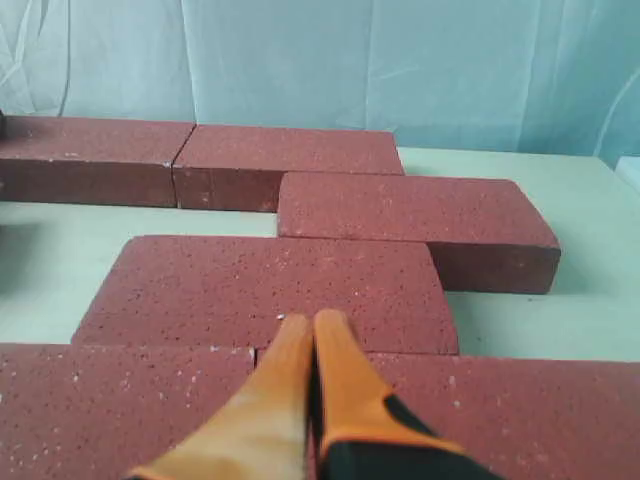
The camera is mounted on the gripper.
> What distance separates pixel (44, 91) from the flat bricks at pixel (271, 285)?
22.4 in
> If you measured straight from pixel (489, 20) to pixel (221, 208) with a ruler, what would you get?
16.1 in
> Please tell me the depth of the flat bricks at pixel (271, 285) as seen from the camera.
13.7 in
